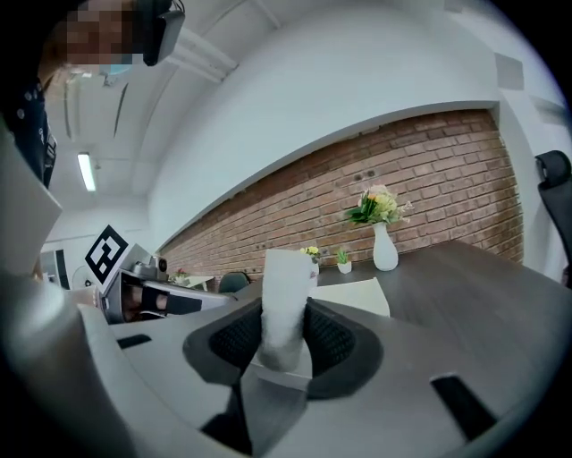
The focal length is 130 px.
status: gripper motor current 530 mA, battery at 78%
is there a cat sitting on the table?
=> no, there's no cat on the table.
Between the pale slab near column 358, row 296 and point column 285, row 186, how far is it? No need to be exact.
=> 73 centimeters
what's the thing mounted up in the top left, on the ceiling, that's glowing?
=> a tube-style ceiling light
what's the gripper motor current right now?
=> the gripper motor current is 530 mA.
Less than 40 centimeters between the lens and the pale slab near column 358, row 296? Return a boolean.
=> True
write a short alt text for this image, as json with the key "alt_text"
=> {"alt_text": "fisheye view of a gripper holding a white object over a dark table, with potted plants and a brick wall behind"}
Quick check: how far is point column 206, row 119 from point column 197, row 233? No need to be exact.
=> 123 centimeters
